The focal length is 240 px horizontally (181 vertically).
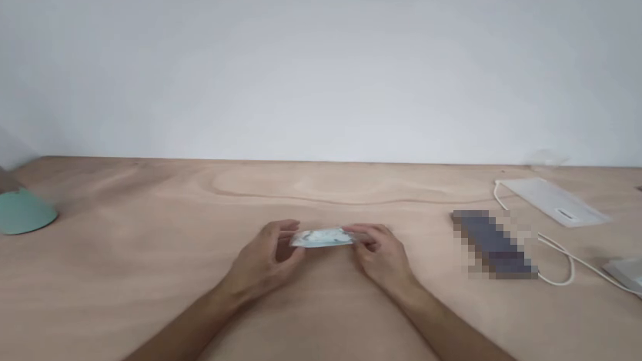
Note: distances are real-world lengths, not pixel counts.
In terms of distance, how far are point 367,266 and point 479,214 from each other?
0.287 m

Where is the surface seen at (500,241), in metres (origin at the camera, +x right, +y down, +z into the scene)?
(0.318, 0.143, 0.413)

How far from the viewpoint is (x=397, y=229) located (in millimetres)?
462

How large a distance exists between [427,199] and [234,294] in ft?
1.412

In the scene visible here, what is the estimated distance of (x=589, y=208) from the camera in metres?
0.532

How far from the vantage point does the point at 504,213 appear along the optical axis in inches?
19.33

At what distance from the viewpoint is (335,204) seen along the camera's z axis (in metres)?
0.509

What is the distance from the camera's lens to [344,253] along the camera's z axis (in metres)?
0.405

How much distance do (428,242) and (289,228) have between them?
10.08 inches

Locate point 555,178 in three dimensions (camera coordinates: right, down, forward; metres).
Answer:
(0.672, -0.008, 0.643)

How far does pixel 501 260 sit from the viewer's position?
0.396m

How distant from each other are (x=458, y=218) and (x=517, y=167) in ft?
1.398

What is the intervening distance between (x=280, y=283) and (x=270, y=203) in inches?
8.60

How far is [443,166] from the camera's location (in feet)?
2.167

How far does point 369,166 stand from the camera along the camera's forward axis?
0.640 m

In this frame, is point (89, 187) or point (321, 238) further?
point (89, 187)

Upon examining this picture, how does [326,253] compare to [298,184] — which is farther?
[298,184]

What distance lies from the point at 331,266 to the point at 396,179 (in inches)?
12.72

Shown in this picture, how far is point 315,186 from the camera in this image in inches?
21.76

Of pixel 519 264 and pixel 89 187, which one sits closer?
pixel 519 264

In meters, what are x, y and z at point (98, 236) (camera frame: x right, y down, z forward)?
(-0.343, 0.114, 0.413)
